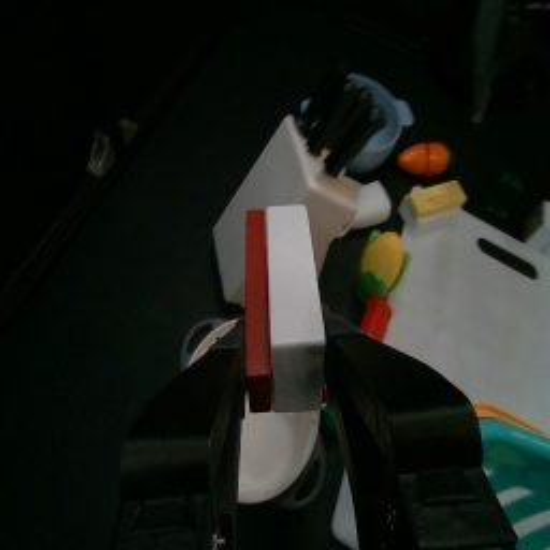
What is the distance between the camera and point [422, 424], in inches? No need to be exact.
3 in
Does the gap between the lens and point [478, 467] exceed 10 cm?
No
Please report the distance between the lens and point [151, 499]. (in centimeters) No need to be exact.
7 cm
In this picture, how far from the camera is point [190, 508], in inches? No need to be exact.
3 in
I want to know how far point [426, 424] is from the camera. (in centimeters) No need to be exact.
7 cm
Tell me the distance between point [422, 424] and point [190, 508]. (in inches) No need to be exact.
2 in
